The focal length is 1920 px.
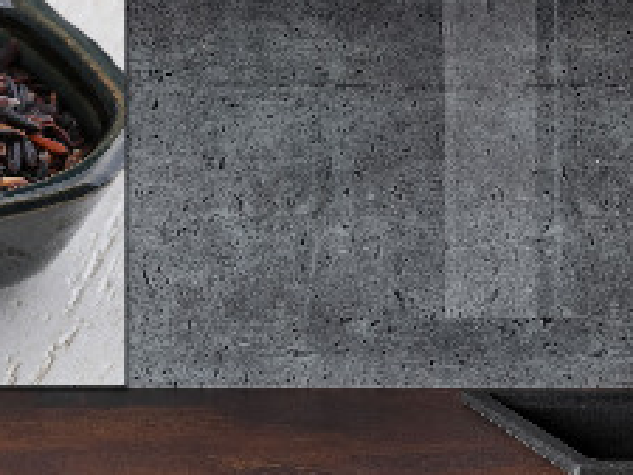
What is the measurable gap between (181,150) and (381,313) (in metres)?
0.32

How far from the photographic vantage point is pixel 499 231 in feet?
8.08

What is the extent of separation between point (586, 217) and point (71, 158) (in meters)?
0.66

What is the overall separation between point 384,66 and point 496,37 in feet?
0.47

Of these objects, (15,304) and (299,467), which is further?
(15,304)

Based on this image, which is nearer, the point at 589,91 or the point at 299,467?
the point at 299,467

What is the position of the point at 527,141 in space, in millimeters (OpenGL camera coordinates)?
(253, 118, -2459)

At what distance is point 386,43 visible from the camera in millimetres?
2417

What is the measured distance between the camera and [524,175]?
8.07ft

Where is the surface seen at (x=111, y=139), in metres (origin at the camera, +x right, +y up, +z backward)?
(-0.24, 0.12, -2.27)

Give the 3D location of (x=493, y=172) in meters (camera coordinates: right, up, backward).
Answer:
(0.21, 0.08, -2.46)

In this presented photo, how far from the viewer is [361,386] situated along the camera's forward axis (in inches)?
96.4

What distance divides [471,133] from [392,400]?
353mm

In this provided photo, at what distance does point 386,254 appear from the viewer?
244cm

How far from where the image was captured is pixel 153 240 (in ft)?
7.81

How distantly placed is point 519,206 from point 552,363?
20cm

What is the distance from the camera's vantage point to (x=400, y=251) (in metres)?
2.44

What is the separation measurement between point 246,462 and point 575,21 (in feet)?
2.71

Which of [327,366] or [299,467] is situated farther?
[327,366]

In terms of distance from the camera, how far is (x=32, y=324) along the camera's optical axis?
7.65 feet

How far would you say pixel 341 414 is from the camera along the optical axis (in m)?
2.23
